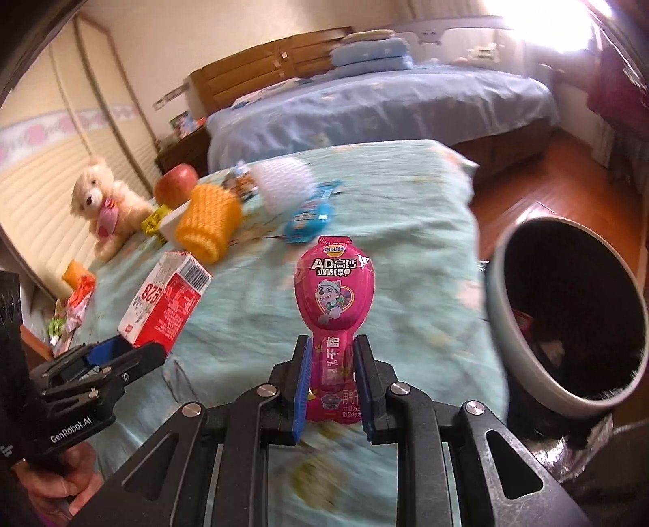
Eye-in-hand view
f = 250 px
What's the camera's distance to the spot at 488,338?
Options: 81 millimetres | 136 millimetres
136 millimetres
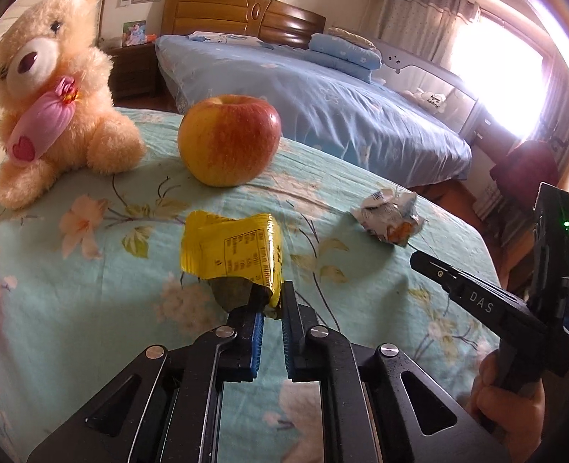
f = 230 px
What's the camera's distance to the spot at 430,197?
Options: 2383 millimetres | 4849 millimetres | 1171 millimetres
1171 millimetres
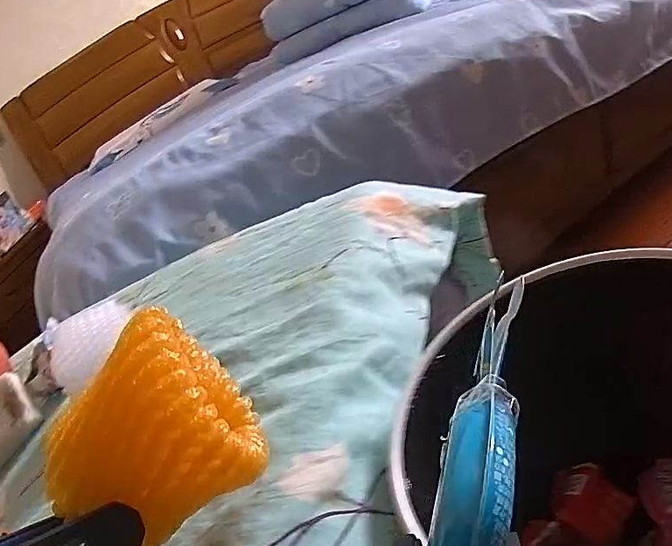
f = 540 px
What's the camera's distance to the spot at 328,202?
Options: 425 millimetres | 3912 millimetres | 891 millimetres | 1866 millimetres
425 millimetres
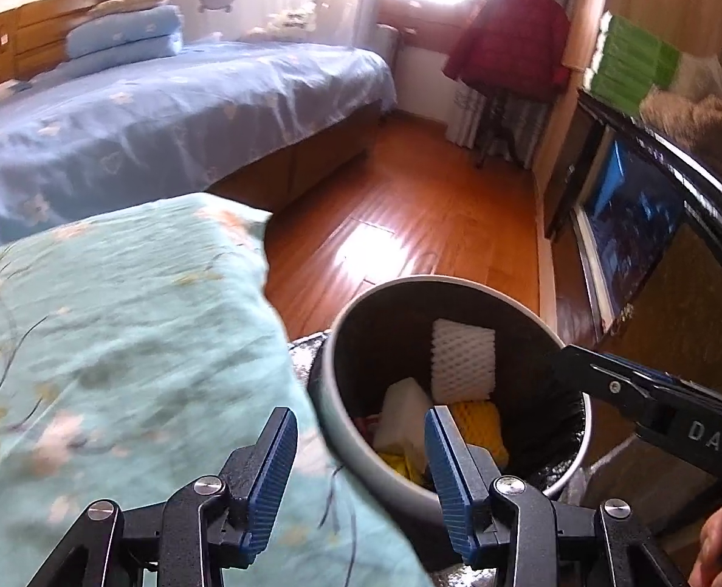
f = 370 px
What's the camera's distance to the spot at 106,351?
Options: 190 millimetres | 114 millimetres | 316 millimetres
190 millimetres
